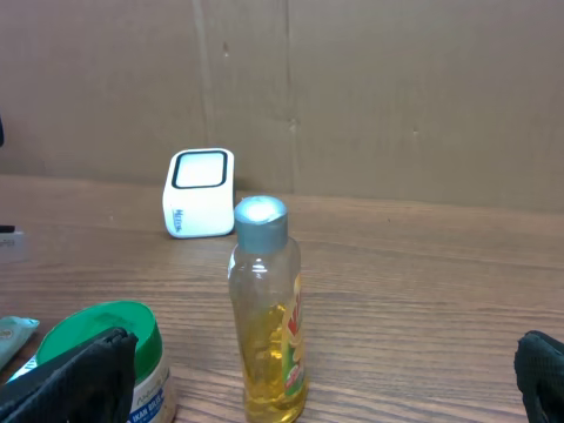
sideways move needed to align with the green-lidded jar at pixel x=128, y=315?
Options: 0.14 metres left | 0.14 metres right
0.14 metres left

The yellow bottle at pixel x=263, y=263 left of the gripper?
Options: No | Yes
Yes

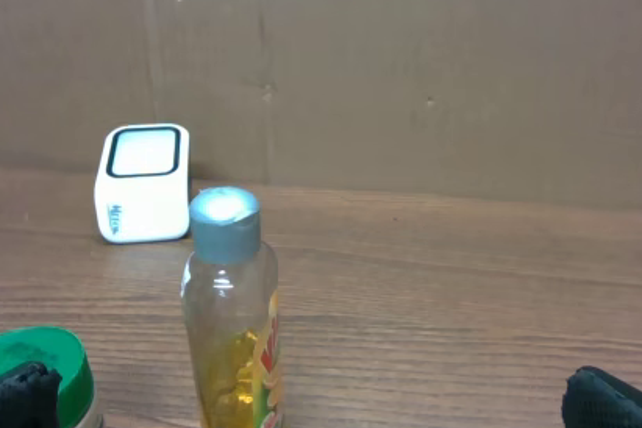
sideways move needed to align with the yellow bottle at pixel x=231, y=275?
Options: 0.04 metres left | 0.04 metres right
0.04 metres left

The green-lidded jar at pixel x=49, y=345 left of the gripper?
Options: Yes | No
Yes

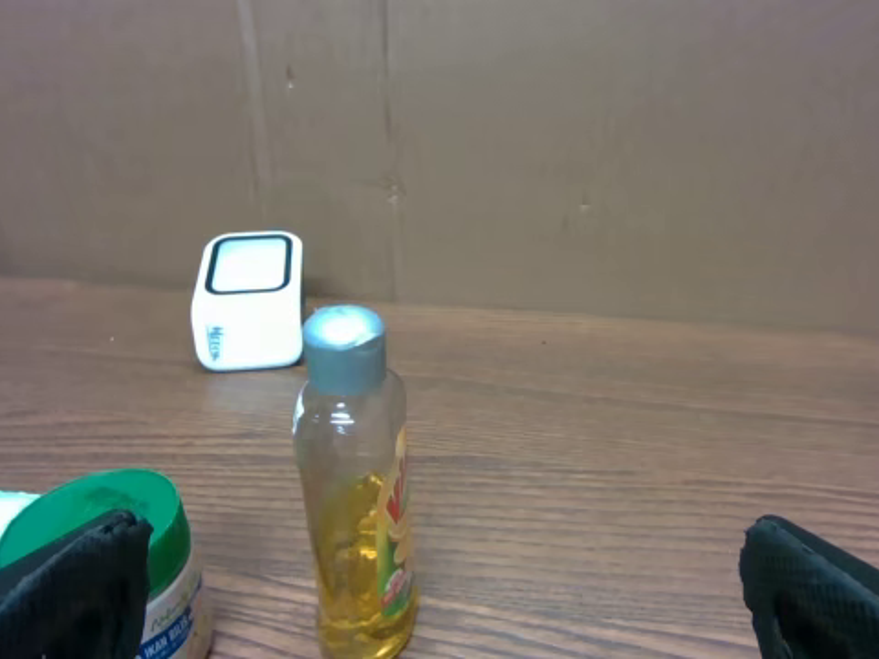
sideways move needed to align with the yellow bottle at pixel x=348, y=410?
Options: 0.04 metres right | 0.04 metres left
0.04 metres left

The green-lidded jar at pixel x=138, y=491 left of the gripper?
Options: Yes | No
Yes

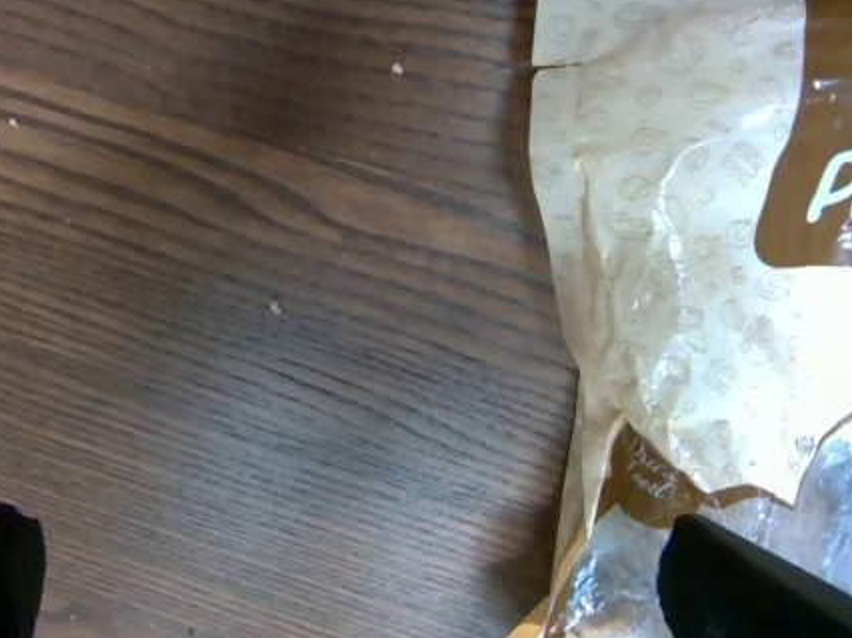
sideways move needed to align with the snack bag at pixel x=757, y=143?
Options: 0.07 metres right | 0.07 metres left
0.07 metres right

